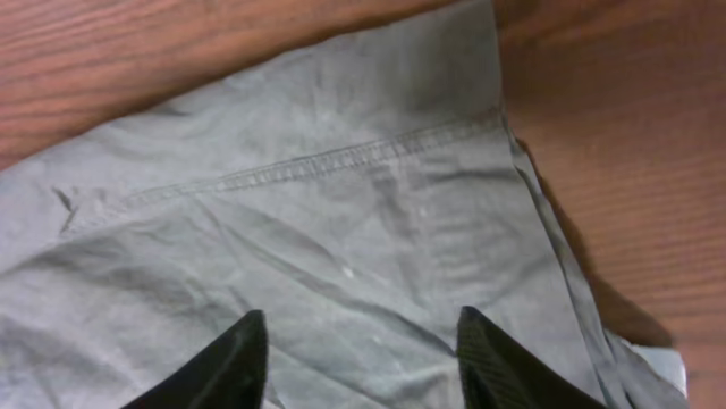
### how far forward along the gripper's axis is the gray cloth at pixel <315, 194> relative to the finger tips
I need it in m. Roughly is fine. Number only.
0.13

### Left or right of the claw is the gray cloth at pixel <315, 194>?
left

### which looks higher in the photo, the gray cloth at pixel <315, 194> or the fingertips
the gray cloth at pixel <315, 194>

